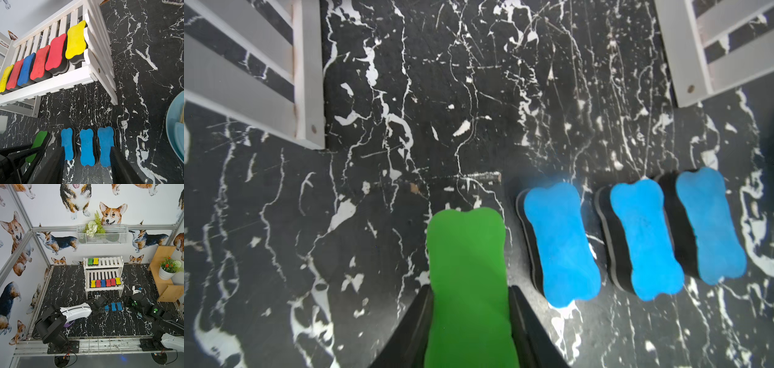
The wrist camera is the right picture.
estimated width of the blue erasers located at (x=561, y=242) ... 39 mm
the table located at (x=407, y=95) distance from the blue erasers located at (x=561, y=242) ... 141 mm
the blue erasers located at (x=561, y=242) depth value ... 131 mm
